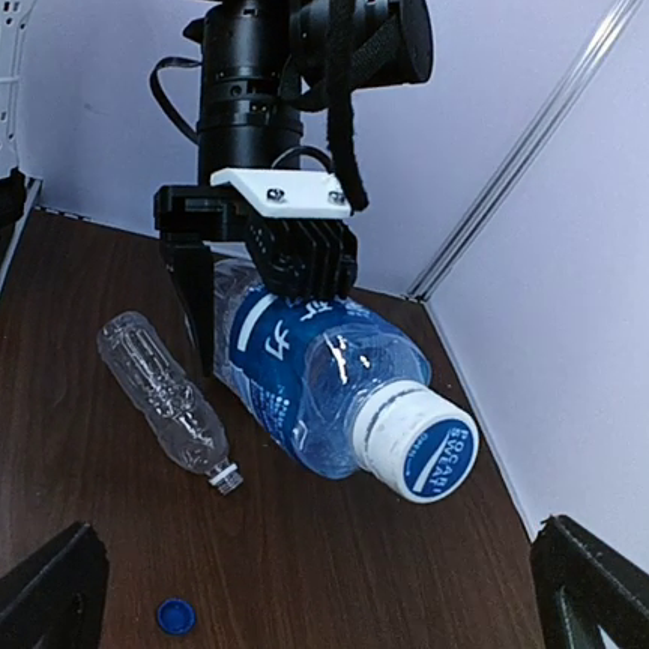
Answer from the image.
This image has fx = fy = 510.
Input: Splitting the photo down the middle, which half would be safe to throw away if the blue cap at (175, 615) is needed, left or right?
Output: right
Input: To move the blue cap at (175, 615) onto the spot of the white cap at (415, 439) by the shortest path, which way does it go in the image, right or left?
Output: right
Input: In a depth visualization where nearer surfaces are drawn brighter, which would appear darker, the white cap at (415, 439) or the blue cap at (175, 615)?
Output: the blue cap
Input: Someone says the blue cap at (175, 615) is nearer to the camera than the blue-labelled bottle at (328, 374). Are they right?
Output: no
